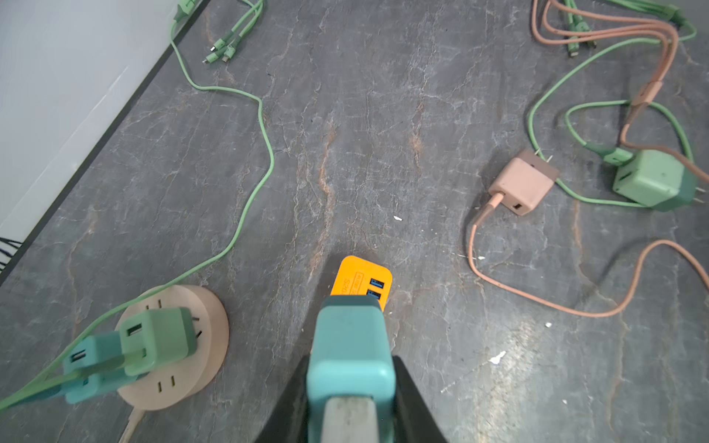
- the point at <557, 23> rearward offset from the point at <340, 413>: 23.4 cm
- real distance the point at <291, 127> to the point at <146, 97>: 21.5 cm
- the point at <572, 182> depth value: 25.4 cm
